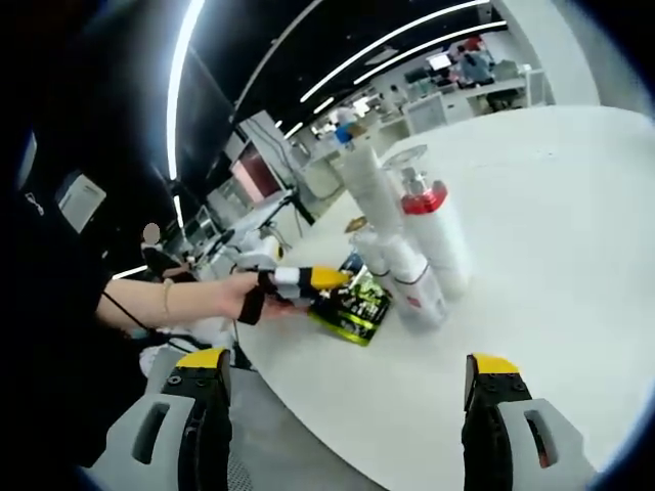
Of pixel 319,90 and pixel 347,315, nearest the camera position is pixel 347,315.
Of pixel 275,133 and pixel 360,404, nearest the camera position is pixel 360,404.
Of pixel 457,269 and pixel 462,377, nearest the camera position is pixel 462,377.
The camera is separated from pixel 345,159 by 193 millimetres.
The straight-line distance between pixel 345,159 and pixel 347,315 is 198 millimetres.
